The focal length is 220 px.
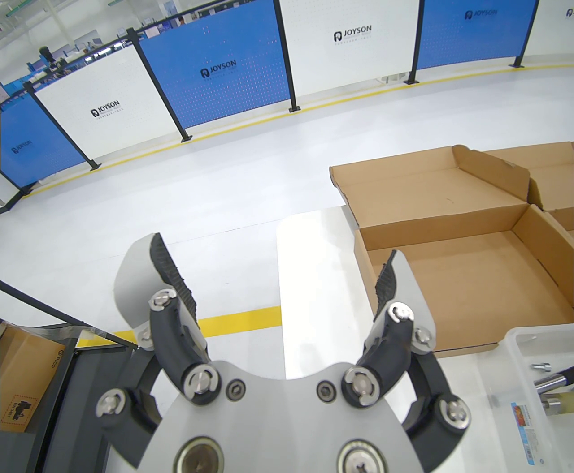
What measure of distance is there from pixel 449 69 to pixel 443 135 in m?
1.639

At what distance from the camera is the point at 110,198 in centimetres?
208.0

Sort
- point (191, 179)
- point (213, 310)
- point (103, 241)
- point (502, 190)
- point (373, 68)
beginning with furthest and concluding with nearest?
point (373, 68) > point (191, 179) > point (103, 241) > point (213, 310) > point (502, 190)

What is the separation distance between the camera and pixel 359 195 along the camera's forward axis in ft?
1.574

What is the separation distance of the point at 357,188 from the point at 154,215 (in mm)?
1742

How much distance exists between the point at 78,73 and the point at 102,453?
325.9 centimetres

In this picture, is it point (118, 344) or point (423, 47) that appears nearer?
point (118, 344)

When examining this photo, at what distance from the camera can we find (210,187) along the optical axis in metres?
1.872

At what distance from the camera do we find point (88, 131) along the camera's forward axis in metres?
2.442

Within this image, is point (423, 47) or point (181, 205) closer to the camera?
point (181, 205)

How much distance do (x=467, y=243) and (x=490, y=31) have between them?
3.549m

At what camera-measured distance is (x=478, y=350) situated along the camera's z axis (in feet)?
0.903

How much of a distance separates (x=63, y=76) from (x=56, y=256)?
6.535 ft

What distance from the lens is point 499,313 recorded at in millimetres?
304

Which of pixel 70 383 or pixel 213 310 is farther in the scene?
pixel 213 310

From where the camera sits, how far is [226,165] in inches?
81.52

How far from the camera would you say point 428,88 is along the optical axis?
2349mm

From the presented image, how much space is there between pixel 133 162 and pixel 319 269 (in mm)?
3018

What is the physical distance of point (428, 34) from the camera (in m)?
2.123

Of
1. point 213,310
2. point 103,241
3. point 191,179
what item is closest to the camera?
point 213,310

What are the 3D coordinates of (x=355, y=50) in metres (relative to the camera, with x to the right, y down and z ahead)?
(0.858, -2.164, 2.301)

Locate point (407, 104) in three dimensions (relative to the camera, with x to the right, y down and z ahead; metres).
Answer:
(1.361, -1.453, 2.183)

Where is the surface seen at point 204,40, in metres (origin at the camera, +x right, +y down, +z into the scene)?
(-0.791, -2.129, 2.134)
